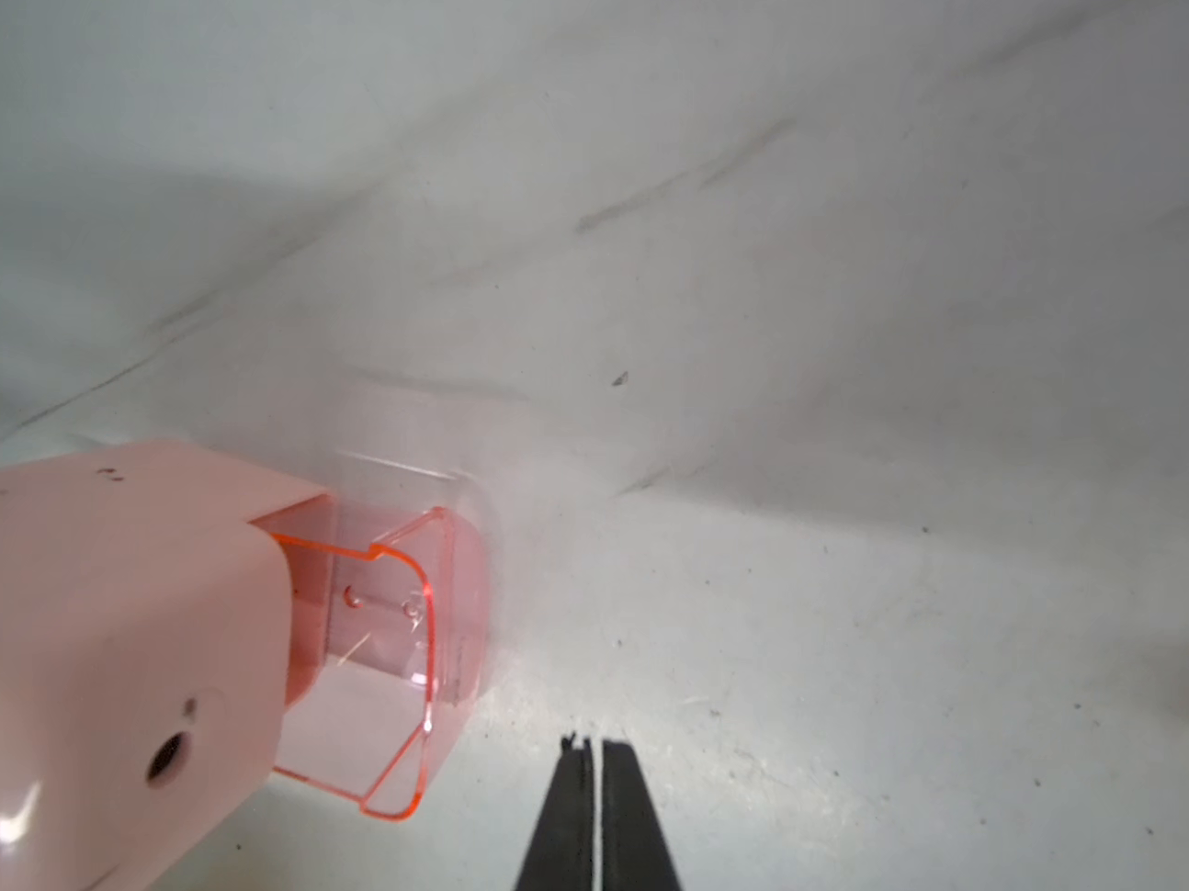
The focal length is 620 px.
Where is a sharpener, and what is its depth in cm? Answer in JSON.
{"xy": [5, 668], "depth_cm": 8.7}
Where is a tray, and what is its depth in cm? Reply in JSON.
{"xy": [387, 641], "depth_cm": 16.0}
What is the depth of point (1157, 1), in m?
0.102
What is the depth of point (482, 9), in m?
0.130
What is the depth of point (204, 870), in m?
0.191
